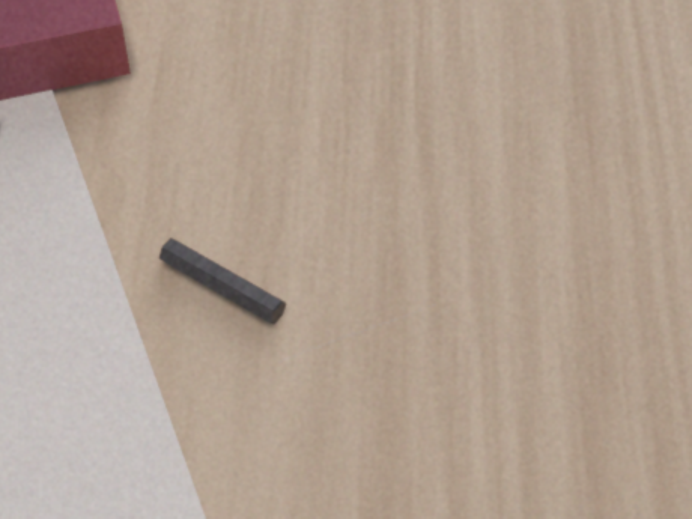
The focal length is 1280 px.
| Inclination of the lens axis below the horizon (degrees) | 54 |
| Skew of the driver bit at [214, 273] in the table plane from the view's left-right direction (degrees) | 33 |
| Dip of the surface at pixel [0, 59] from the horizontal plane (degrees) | 90 |
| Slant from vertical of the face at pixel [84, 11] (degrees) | 90 |
